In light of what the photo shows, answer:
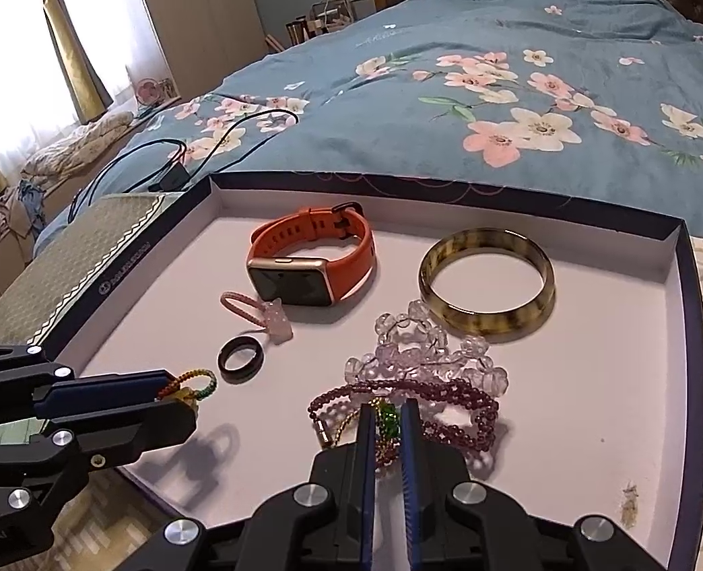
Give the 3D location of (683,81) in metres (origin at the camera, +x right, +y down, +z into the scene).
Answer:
(0.693, -0.461, 0.591)

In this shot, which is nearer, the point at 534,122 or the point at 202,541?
the point at 202,541

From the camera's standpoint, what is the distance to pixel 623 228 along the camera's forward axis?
0.162m

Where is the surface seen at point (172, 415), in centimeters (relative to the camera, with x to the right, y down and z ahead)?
(-6.3, 4.4, 12.9)

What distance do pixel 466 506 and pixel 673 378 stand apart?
113 millimetres

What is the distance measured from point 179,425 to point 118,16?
279.7 cm

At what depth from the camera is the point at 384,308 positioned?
189 millimetres

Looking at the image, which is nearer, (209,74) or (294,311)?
(294,311)

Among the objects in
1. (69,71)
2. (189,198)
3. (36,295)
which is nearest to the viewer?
(189,198)

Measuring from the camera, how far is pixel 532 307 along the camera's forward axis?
0.518 ft

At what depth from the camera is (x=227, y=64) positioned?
91.96 inches

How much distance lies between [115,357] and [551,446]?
227 mm

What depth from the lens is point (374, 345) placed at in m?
0.175

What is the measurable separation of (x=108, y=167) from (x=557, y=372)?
101.8 cm

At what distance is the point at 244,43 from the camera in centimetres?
239.2

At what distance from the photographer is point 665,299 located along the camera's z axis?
15.1 cm

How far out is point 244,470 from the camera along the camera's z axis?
0.145 m
